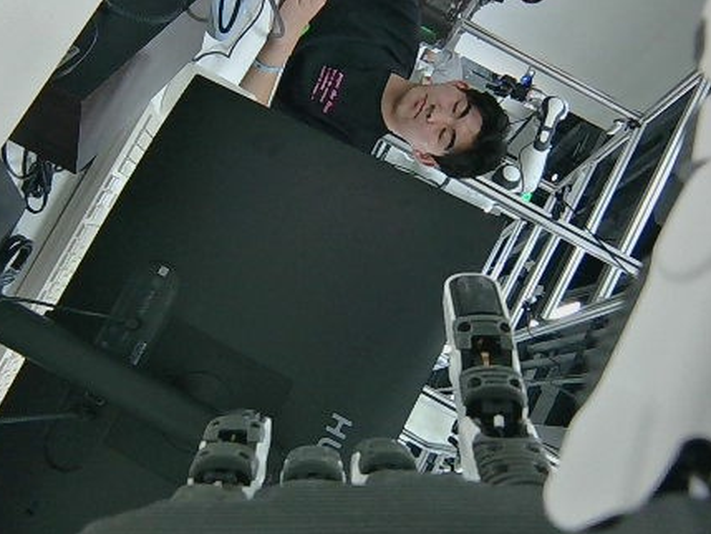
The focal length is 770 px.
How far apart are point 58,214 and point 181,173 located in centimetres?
21.0

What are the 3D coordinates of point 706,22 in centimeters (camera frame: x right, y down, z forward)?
(4.3, -3.0, 9.6)

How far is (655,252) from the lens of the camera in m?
0.084

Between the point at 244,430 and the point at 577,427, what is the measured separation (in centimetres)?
12.7

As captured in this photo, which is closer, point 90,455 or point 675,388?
point 675,388

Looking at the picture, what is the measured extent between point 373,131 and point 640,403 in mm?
1599

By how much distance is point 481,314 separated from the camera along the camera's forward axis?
8.18 inches

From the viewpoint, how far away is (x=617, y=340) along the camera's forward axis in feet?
0.278

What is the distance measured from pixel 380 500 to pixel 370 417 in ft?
1.813

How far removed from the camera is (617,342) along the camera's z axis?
0.085 metres

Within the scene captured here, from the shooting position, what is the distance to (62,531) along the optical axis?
0.631 meters

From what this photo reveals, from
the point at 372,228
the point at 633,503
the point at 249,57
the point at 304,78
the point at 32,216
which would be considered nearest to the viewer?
the point at 633,503

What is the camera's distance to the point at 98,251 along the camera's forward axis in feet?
2.184

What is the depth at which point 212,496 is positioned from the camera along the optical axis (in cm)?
14.3

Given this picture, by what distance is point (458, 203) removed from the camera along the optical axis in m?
0.670

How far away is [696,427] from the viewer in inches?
2.83

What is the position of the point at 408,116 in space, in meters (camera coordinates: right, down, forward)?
(0.109, -0.310, 1.592)

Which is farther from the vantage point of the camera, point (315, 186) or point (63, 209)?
point (63, 209)

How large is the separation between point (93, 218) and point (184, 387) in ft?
0.946

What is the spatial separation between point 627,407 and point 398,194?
598mm

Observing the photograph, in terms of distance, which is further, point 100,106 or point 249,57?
point 249,57

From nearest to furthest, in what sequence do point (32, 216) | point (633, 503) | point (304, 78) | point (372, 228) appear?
point (633, 503), point (372, 228), point (32, 216), point (304, 78)

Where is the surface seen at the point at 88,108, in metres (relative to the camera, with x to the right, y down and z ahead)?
(-0.206, -0.123, 0.587)
